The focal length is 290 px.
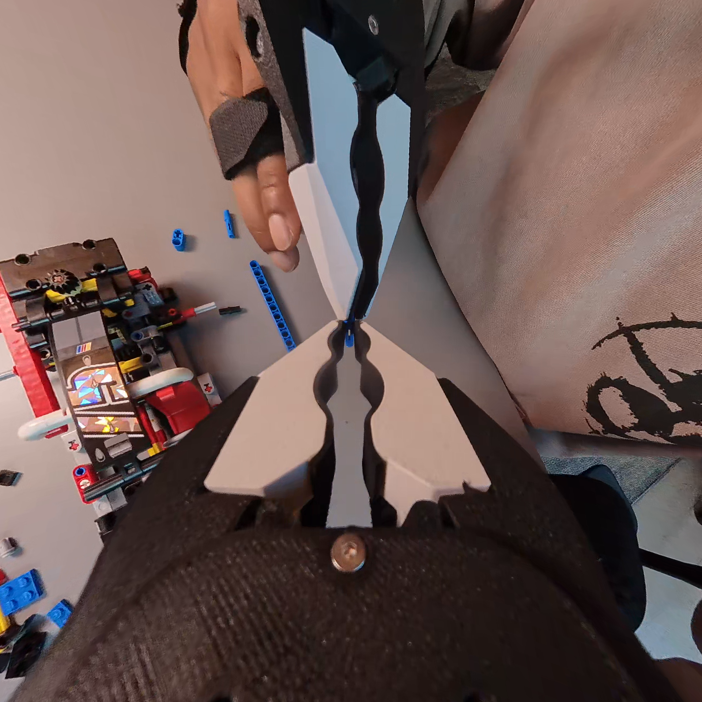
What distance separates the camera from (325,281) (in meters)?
0.132

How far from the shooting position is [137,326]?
19.8cm

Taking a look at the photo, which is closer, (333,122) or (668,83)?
(333,122)

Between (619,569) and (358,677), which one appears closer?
(358,677)

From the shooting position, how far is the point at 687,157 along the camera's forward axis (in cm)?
14.6

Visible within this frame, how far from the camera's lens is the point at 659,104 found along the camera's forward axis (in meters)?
0.149

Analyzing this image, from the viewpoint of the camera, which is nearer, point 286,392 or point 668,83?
point 286,392

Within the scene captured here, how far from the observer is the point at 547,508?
0.061 m

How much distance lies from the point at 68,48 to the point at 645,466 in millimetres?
1853

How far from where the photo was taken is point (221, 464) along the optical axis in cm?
6.9

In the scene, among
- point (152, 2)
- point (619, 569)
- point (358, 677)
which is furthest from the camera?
point (152, 2)

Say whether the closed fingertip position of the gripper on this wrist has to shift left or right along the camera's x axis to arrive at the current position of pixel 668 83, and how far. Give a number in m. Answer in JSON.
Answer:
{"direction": "right", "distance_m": 0.157}

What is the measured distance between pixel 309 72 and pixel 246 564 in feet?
0.458

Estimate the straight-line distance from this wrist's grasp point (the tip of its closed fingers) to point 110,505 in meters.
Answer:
0.186

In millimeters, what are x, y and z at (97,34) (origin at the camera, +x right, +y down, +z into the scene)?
(-221, -276, 257)

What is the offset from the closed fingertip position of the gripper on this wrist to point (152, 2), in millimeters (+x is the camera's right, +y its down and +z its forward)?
(-188, -315, 126)

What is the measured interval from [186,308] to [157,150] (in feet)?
0.471

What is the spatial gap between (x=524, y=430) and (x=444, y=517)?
27.1 centimetres

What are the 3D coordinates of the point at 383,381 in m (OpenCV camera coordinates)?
(0.011, 0.010, 0.095)

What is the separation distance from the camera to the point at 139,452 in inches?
5.69

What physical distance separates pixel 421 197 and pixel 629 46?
0.521 feet

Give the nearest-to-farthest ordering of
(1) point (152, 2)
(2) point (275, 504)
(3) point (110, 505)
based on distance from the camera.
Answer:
1. (2) point (275, 504)
2. (3) point (110, 505)
3. (1) point (152, 2)

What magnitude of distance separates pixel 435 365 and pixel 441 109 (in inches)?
10.92

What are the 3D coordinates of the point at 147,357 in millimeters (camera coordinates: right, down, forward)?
(-133, 4, 193)

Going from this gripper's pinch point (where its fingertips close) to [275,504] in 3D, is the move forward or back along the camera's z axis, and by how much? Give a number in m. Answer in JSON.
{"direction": "back", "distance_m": 0.092}

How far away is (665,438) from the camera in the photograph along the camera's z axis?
20.4 cm

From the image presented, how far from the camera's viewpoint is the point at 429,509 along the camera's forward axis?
6.0cm
